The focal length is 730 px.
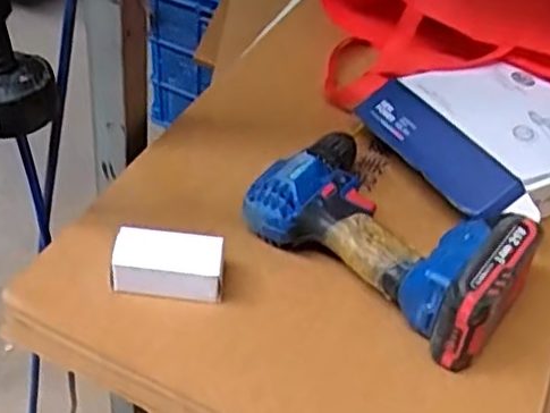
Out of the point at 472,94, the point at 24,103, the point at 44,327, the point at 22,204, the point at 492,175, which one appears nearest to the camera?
the point at 24,103

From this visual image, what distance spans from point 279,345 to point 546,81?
0.426 m

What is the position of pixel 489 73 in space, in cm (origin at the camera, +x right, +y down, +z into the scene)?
(22.4, -13.9, 77.0)

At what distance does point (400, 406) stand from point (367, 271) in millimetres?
104

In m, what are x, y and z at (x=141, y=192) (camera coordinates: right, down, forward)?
(-0.122, -0.013, 0.659)

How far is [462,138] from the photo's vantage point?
0.677 meters

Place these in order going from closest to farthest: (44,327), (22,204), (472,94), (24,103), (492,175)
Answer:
(24,103)
(44,327)
(492,175)
(472,94)
(22,204)

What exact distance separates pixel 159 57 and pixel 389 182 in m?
1.605

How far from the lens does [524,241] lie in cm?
55.4

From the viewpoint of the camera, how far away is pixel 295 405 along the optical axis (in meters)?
0.517

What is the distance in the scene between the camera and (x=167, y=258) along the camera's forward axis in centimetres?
56.3

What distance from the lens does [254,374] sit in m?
0.530

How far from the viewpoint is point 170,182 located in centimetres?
67.1

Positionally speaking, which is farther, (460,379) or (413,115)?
(413,115)

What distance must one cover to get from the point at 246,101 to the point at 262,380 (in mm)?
325

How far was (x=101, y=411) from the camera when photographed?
1283mm

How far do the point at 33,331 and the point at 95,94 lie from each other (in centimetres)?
23.1

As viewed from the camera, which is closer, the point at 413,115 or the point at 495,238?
the point at 495,238

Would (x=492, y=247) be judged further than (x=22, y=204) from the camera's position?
No

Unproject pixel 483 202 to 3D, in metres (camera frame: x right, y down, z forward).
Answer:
(0.177, -0.003, 0.626)

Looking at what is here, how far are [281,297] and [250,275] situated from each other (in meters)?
0.034

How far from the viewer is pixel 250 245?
64.0 centimetres

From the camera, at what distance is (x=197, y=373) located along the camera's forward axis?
524mm
